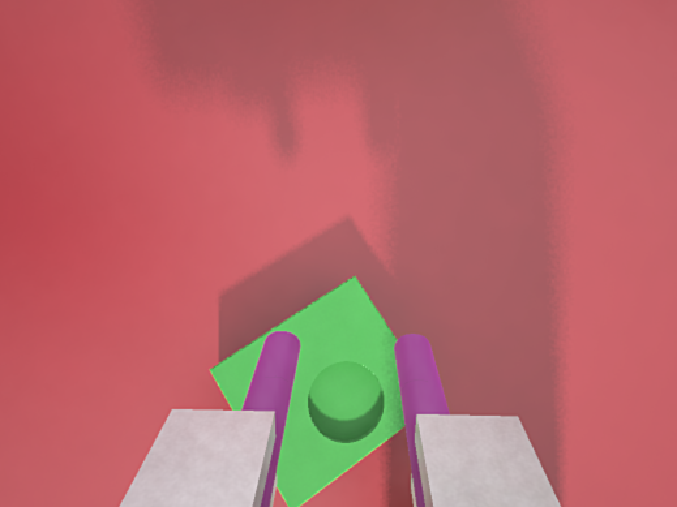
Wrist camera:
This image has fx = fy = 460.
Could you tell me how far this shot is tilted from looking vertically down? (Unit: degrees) 12
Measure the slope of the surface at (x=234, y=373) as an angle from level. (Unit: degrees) 0
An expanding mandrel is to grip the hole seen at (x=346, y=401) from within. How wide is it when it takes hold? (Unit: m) 0.027
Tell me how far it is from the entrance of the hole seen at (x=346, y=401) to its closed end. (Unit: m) 0.005
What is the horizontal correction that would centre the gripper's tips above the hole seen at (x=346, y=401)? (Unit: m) 0.019
